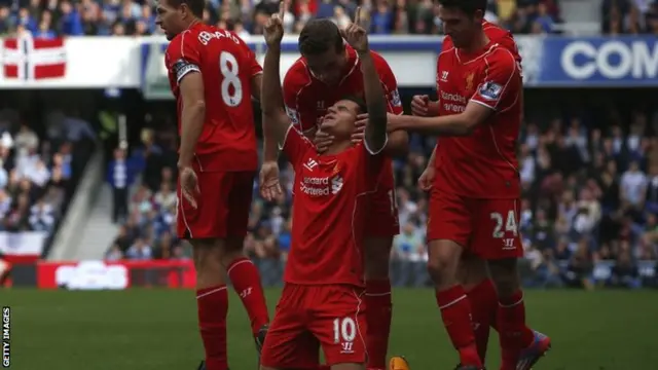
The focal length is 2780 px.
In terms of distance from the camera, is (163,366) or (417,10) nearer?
(163,366)

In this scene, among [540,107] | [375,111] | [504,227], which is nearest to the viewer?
[375,111]

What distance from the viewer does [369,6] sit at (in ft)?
179

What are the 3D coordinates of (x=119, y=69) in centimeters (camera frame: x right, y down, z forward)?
(-410, -227, 5453)

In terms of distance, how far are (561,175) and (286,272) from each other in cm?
3642

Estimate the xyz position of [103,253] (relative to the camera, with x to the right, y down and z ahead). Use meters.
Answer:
(-4.28, 1.30, 52.75)

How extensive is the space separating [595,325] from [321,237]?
575 inches

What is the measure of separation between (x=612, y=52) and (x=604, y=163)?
11.2 feet

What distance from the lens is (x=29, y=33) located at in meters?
53.1

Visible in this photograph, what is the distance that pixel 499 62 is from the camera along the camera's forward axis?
16.7 meters

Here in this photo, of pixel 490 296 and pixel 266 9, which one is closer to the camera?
pixel 490 296

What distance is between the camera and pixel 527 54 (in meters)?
53.1

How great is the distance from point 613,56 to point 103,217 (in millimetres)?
10697

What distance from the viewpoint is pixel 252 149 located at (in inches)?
708

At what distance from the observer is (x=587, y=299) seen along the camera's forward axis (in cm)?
3791

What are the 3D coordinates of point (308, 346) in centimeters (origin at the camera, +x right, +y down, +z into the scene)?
(-10, 83, 1430)

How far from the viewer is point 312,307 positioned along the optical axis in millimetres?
14062

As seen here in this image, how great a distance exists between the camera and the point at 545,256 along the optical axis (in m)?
46.0

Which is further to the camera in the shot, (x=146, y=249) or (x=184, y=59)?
(x=146, y=249)

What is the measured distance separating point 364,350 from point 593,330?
13.5 meters

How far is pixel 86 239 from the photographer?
53.8 metres

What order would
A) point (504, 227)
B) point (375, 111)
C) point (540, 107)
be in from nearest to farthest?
1. point (375, 111)
2. point (504, 227)
3. point (540, 107)

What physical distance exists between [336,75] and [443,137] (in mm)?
1925
